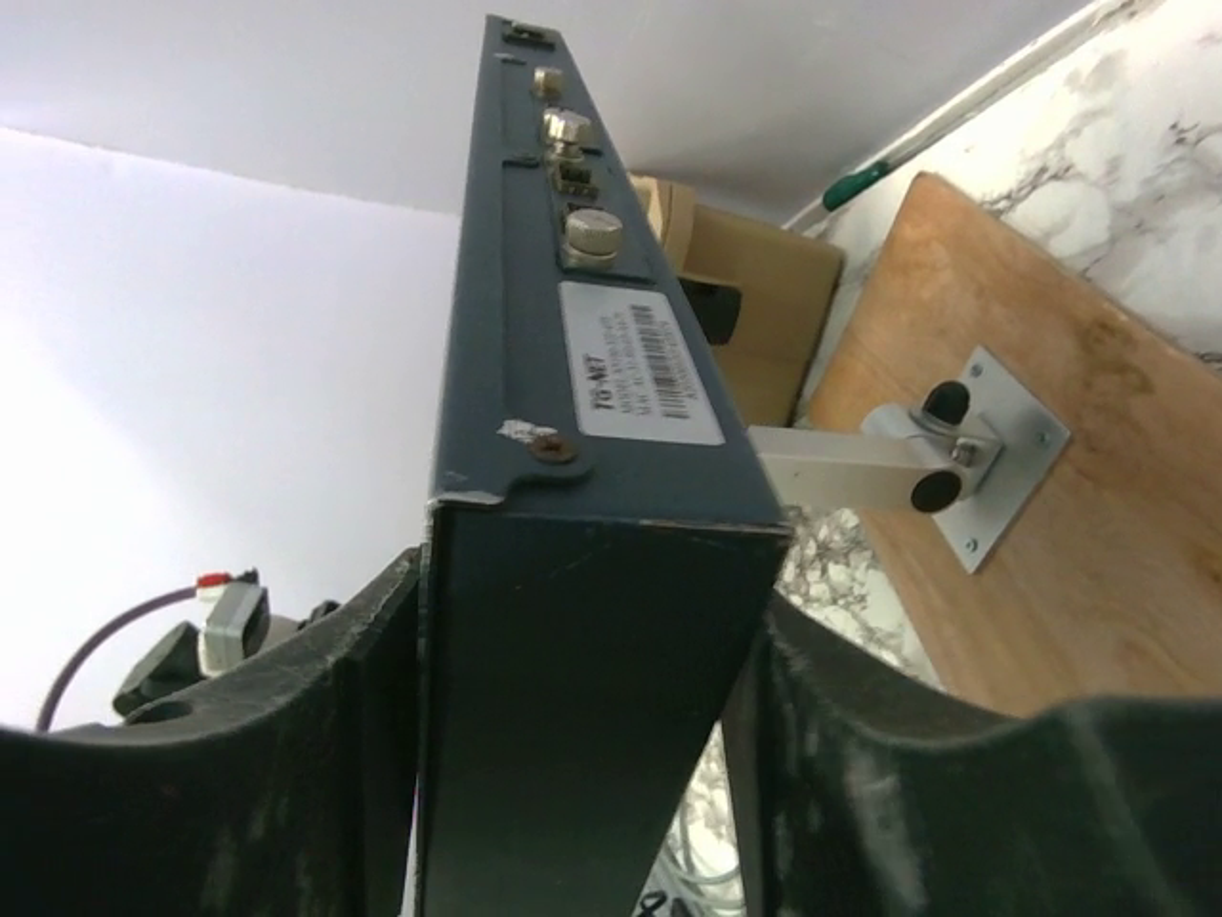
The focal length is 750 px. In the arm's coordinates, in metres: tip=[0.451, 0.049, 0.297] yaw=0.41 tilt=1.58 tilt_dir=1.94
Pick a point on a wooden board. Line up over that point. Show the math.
Wooden board: pixel (1096, 600)
Where the gripper would land: right of the picture
Offset right in the picture ≈ -0.103 m
Offset up in the picture ≈ 0.101 m
Picture right, in the arm's axes = (cos(yaw), sin(yaw)) = (cos(0.41), sin(0.41)) = (0.917, 0.399)
Picture up, in the arm's axes = (-sin(yaw), cos(yaw)) = (-0.399, 0.917)
Move = offset right · picture right + offset up · picture up = -0.103 · (0.917, 0.399) + 0.101 · (-0.399, 0.917) = (-0.135, 0.052) m
New position = tip + move = (0.451, 0.049) + (-0.135, 0.052) = (0.316, 0.101) m
Distance to move = √((-0.135)² + 0.052²) = 0.145 m
Lined up already (within 0.02 m)? 0.145 ≥ 0.02, so no
